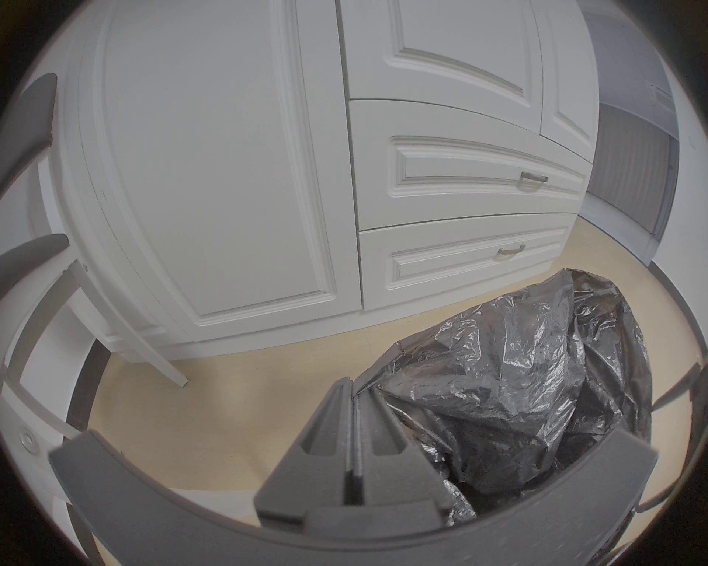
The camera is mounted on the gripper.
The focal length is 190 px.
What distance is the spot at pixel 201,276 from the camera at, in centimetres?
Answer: The estimated depth of the spot at pixel 201,276 from the camera is 26.8 centimetres.
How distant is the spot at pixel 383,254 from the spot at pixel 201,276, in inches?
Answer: The estimated distance from the spot at pixel 383,254 to the spot at pixel 201,276 is 12.3 inches.
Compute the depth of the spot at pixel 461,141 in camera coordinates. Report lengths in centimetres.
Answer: The range from the camera to the spot at pixel 461,141 is 22.3 centimetres.
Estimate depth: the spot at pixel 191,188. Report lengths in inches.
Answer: The spot at pixel 191,188 is at a depth of 7.4 inches.
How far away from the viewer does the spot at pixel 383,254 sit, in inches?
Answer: From where the picture was taken, the spot at pixel 383,254 is about 12.8 inches away.
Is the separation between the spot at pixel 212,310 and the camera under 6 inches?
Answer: Nope
